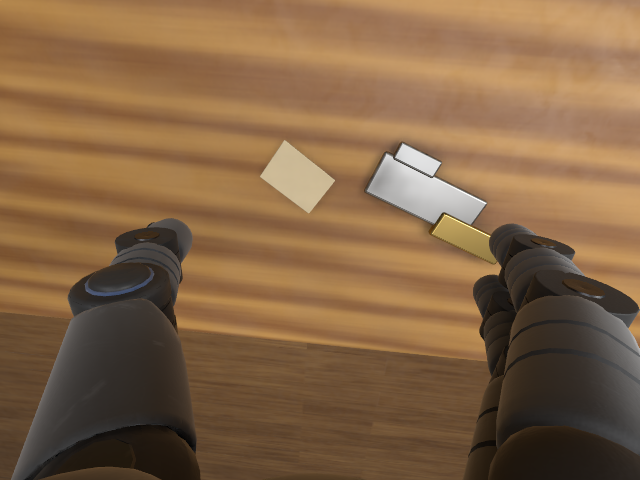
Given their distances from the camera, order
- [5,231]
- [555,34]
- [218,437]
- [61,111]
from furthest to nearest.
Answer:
[218,437] → [5,231] → [61,111] → [555,34]

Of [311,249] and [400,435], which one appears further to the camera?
[400,435]

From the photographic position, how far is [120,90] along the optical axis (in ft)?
0.947

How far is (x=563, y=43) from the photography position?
251 mm

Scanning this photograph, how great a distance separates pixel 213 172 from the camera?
316 mm

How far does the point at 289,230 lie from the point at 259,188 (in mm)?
61

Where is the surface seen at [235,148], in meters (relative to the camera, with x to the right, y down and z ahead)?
(-0.093, -0.101, 0.304)

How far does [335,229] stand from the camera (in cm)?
33.4

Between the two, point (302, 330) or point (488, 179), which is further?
point (302, 330)

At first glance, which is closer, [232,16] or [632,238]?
[232,16]

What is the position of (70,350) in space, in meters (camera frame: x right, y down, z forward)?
(-0.058, 0.026, 0.064)

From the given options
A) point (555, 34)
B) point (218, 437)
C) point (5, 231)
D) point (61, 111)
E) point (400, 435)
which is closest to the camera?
point (555, 34)

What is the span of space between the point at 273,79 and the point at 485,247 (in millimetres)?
294

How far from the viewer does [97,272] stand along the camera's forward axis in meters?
0.087

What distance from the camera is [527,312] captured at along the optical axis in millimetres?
76

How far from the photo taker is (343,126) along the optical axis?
0.947 ft

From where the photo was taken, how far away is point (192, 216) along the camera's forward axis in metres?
0.339

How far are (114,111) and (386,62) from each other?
28.8 cm

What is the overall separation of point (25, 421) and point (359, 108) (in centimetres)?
327.2

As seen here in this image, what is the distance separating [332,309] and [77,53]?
0.398 meters

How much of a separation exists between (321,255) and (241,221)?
0.351 ft

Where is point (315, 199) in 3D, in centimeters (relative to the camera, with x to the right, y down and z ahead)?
(-0.5, -4.7, 31.8)

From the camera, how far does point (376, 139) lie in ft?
0.957
